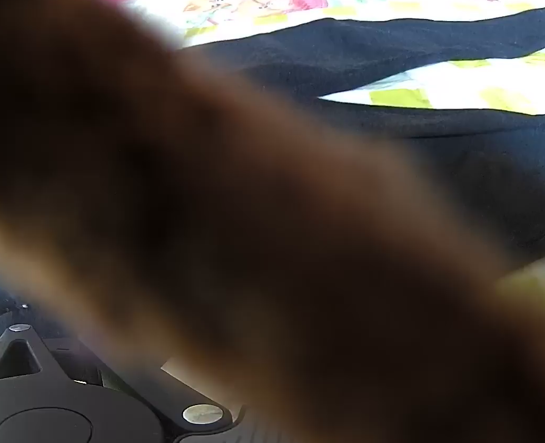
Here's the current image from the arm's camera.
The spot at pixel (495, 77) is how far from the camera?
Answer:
0.35 m
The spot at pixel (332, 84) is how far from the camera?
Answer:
0.35 m
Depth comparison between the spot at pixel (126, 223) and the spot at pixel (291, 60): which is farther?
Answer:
the spot at pixel (291, 60)
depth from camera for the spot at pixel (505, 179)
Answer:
0.24 m
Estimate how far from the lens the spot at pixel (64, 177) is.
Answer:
0.07 m
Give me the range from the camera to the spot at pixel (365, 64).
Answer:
0.37 m
